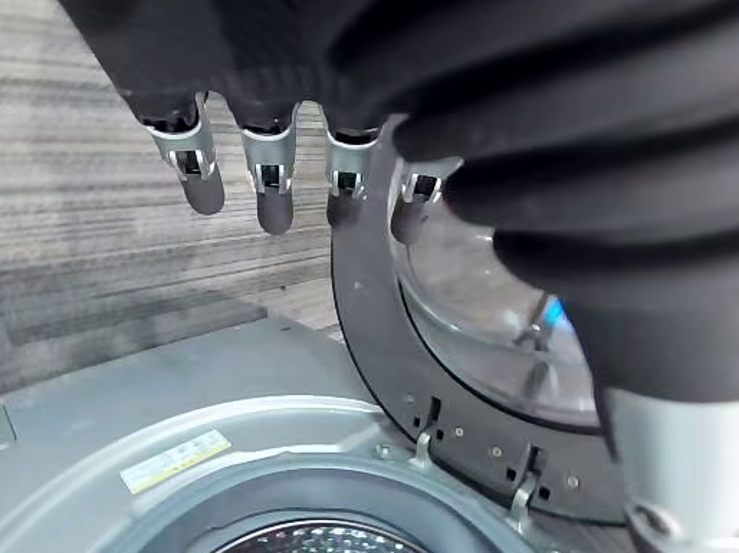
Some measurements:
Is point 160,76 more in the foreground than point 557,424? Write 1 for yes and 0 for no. 1
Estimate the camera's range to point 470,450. 34.2 cm
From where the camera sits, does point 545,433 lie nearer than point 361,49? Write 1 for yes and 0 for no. 0
